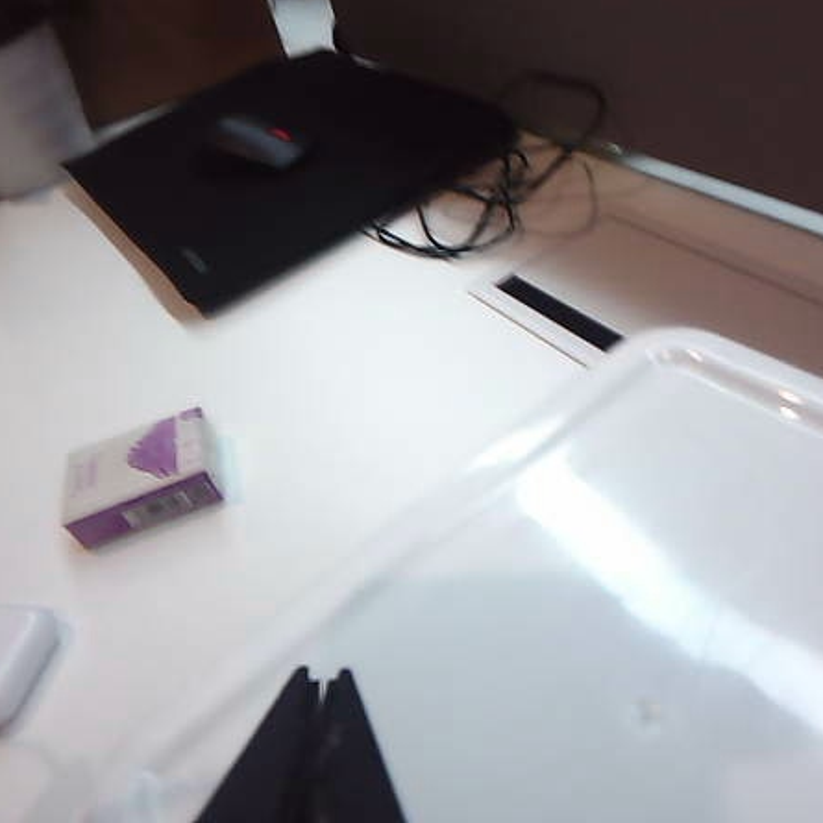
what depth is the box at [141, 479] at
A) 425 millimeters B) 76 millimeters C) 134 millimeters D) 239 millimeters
A)
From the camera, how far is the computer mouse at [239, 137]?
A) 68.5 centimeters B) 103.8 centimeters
A)
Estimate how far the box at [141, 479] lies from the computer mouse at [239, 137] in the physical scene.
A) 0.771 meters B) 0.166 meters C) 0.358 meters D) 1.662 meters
C)
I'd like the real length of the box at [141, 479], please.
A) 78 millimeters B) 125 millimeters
A)
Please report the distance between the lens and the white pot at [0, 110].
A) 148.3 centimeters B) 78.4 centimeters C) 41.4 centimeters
B)
